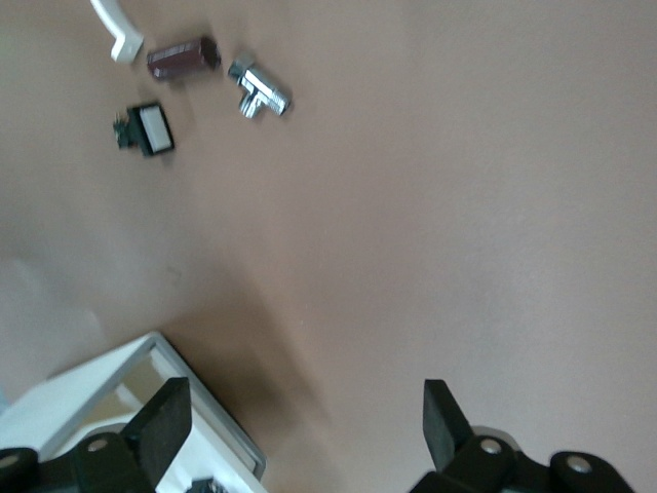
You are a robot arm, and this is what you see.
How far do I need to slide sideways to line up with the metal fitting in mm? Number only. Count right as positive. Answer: -50
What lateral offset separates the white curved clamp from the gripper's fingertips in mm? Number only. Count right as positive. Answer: -181
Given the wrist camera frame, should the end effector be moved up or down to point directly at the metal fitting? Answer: up
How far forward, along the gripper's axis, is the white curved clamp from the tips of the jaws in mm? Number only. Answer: 224
